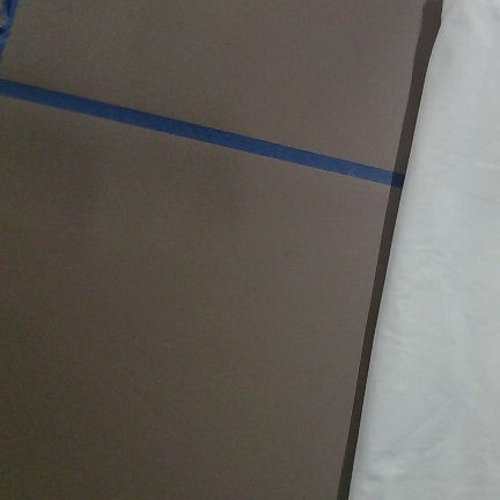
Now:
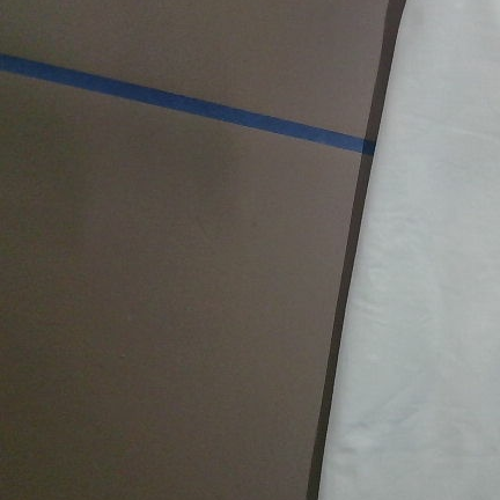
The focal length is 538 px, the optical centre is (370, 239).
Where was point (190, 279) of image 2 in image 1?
[225, 309]
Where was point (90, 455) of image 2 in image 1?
[127, 479]
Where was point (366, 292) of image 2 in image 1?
[394, 322]
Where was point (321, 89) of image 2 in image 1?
[352, 124]
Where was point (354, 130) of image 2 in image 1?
[383, 163]
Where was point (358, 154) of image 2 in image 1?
[386, 187]
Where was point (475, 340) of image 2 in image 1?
[499, 371]
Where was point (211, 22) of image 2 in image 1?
[248, 60]
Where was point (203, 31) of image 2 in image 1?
[240, 69]
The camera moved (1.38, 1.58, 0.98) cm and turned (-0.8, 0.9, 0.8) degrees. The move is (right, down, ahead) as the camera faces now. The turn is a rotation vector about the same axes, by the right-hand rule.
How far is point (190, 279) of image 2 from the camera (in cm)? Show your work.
In image 1: (225, 309)
Lens distortion: small
Without the rotation = (225, 309) rotated by (0.8, -0.9, -0.8) degrees = (217, 304)
Shift in x = 217 - 190 = 27 px
Pixels from centre = 217 - 370 = -153 px
Depth = (focal length × move right - pixels from centre × move ahead) / shift = (538 × 1.38 - (-153) × 0.98) / 27 = (742.44 - (-149.94)) / 27 = 892.38 / 27 = 33.1 cm
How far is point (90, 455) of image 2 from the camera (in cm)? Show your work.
In image 1: (127, 479)
Lens distortion: small
Without the rotation = (127, 479) rotated by (0.8, -0.9, -0.8) degrees = (122, 475)
Shift in x = 122 - 90 = 32 px
Pixels from centre = 122 - 370 = -248 px
Depth = (focal length × move right - pixels from centre × move ahead) / shift = (538 × 1.38 - (-248) × 0.98) / 32 = (742.44 - (-243.04)) / 32 = 985.48 / 32 = 30.8 cm
